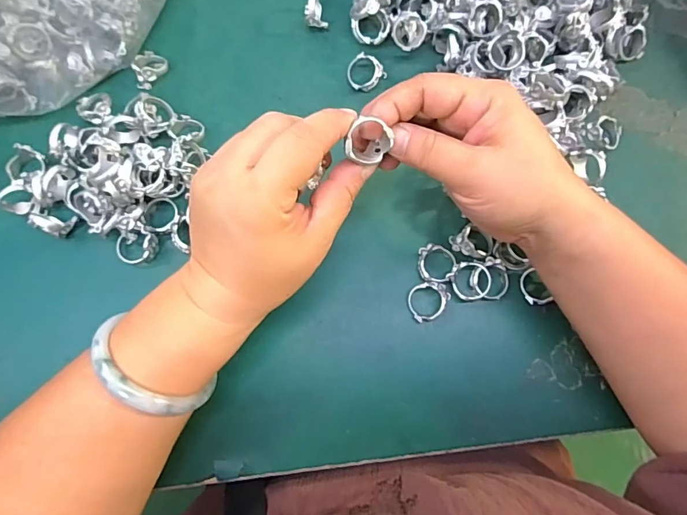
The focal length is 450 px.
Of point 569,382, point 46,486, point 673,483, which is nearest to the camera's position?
point 46,486

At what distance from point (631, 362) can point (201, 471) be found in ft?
0.851

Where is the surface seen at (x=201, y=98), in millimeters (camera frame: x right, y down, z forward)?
(-108, -122, 338)

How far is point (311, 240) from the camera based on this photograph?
0.725 ft

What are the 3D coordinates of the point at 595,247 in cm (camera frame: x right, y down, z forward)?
(12.7, -0.5, 22.1)

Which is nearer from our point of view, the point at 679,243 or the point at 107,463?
the point at 107,463

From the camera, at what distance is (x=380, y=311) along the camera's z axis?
303mm

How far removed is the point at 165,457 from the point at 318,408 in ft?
0.301

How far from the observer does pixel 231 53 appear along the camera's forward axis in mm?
347

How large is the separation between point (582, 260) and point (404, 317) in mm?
117

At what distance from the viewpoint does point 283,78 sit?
1.122ft

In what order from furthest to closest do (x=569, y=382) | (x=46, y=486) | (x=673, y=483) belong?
(x=569, y=382) → (x=673, y=483) → (x=46, y=486)

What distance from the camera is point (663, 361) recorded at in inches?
9.14

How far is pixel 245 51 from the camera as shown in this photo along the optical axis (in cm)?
34.6

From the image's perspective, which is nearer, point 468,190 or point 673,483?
point 468,190

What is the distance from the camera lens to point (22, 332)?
1.007 feet

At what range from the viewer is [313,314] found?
302mm

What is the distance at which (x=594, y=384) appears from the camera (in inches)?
11.51

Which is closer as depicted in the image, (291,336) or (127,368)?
(127,368)

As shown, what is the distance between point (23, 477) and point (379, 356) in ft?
0.636

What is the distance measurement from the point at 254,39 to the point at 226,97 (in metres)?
0.055

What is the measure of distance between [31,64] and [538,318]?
1.300 feet

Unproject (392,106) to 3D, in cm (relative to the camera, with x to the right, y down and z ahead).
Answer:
(2.5, -7.6, 22.0)
